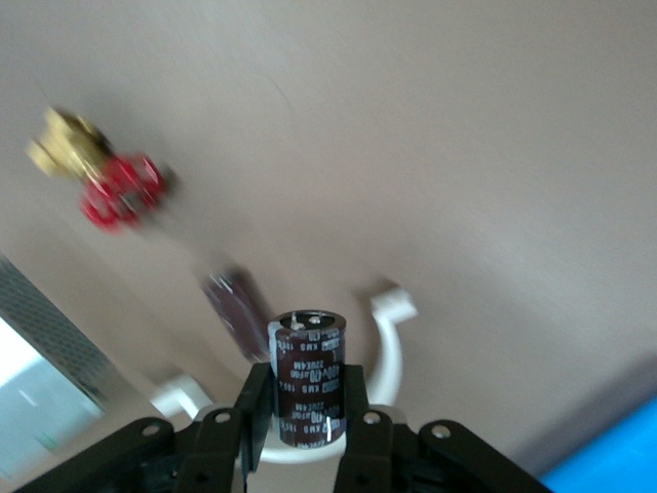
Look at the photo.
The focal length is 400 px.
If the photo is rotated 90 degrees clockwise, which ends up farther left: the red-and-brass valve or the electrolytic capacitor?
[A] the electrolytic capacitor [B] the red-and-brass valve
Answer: A
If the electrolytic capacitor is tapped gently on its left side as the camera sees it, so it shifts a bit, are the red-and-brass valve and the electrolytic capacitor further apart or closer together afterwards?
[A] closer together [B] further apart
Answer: B
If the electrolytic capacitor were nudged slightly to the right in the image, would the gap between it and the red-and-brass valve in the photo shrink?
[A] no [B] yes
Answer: A
